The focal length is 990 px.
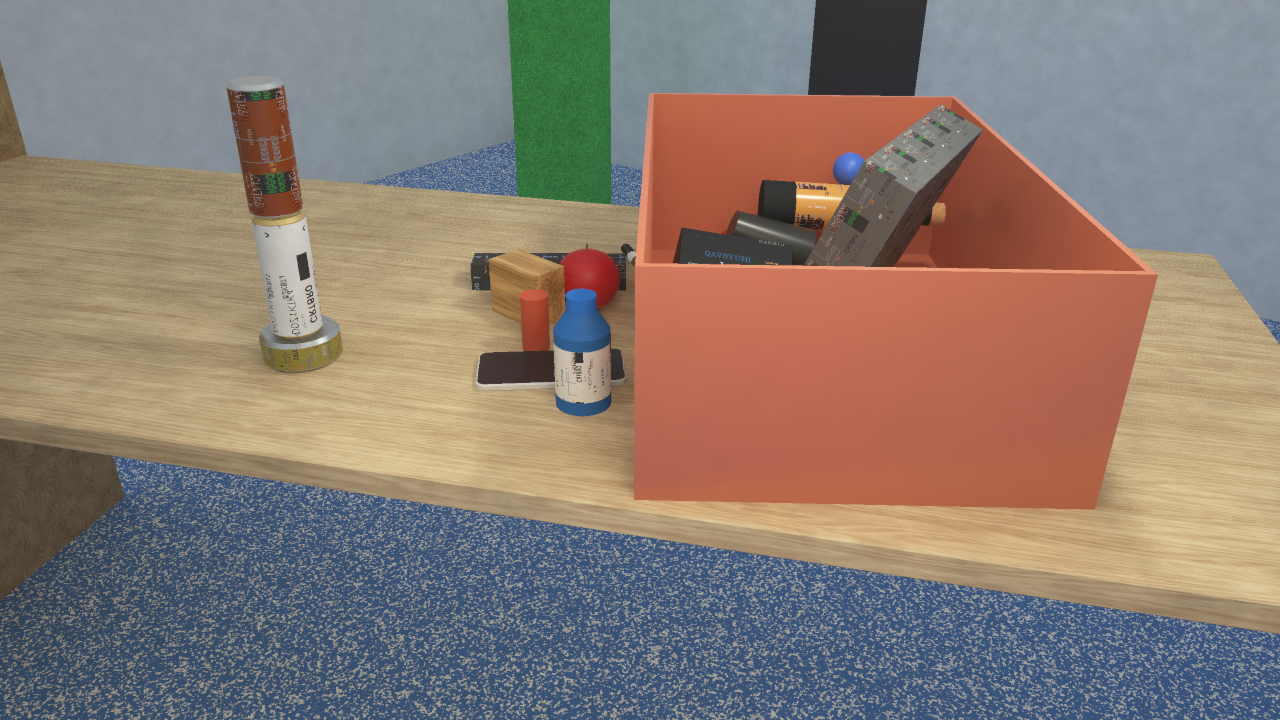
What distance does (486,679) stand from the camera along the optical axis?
1697 mm

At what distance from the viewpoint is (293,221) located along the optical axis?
100.7 centimetres

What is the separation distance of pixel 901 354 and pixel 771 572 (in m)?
1.234

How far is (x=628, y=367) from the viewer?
108.4cm

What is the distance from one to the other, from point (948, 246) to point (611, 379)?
52.5 centimetres

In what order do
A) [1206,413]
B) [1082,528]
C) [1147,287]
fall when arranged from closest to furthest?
[1147,287]
[1082,528]
[1206,413]

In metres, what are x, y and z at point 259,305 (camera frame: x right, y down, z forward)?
(-0.470, -0.067, 1.223)

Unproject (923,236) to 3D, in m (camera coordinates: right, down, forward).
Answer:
(0.393, -0.171, 1.371)

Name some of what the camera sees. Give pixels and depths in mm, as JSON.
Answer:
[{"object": "can", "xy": [288, 276], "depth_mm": 1026}, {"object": "cylinder", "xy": [535, 320], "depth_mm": 1093}]

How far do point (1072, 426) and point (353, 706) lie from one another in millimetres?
1282

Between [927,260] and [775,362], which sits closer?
[775,362]

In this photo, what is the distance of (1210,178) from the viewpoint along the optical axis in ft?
9.764

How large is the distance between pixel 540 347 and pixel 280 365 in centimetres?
27.9

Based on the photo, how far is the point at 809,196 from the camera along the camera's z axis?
122.8 cm

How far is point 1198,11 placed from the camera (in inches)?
111.87

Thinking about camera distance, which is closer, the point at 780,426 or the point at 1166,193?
the point at 780,426

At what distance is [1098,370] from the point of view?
31.31 inches

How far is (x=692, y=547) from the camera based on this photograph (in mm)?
2019
